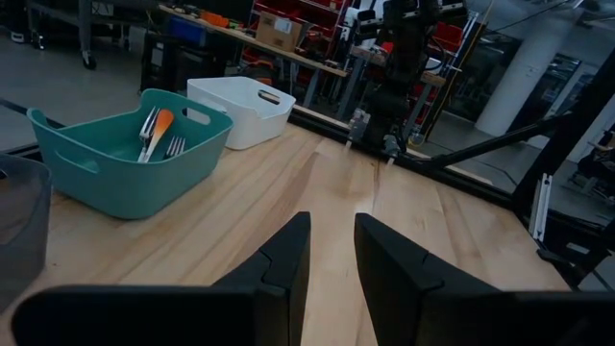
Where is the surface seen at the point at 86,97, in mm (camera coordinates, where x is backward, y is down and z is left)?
(-2532, -648, 1840)

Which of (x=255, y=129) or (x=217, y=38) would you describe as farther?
(x=217, y=38)

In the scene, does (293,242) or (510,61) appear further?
(510,61)

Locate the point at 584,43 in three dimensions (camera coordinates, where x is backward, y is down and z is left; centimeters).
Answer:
(-415.5, -178.9, -371.0)

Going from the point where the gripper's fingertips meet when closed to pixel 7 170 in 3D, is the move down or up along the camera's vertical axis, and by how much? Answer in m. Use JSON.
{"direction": "up", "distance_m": 0.023}

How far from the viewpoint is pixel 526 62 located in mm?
4327

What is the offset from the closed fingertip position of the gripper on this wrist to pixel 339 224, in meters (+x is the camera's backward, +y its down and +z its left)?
(-0.338, 0.050, -0.033)

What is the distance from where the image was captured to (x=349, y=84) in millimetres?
2865

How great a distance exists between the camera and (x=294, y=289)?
64 mm

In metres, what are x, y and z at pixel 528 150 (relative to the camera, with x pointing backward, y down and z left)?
(-4.613, -0.388, -3.270)

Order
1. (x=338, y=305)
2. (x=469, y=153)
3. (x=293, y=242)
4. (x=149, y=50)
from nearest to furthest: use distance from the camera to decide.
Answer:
(x=293, y=242)
(x=338, y=305)
(x=469, y=153)
(x=149, y=50)

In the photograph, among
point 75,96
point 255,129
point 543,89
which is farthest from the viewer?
point 543,89

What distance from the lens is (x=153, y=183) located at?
1.005ft

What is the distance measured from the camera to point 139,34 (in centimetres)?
430.5

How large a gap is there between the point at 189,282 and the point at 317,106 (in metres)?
3.204

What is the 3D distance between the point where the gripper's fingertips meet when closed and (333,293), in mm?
241

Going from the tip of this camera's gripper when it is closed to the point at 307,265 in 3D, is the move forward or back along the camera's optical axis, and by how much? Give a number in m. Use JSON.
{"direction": "back", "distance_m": 0.022}

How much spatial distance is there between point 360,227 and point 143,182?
0.265m

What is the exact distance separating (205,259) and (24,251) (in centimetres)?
13.8

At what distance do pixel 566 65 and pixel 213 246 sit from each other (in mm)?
5581

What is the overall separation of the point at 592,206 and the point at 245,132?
4.919 meters

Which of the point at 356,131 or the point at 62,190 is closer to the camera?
the point at 62,190

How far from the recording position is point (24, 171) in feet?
0.762

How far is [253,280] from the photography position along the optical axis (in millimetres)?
61

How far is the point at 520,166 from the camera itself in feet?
13.219

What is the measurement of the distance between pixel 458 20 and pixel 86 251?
62.9 cm

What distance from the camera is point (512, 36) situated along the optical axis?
429.0 cm
